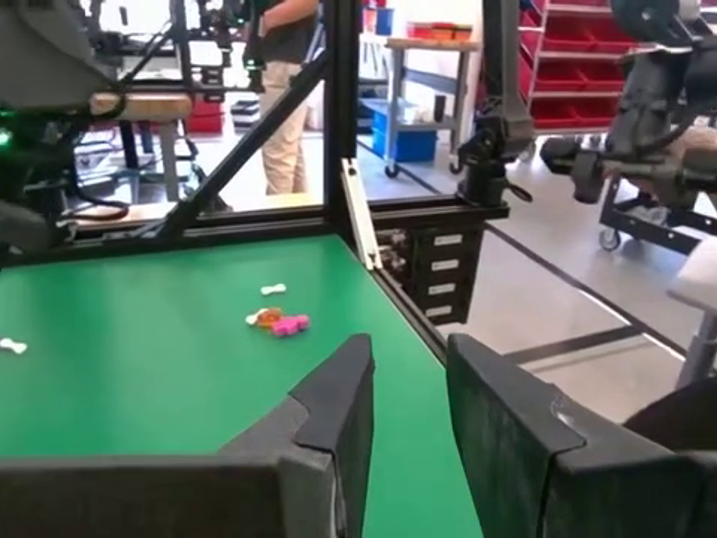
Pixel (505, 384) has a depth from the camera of 7.9 cm.
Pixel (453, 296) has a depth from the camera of 78.3 cm.
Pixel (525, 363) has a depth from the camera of 180.7 cm.
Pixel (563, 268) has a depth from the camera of 261.5 cm.
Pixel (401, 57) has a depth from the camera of 350.1 cm.
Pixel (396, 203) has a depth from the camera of 73.6 cm.
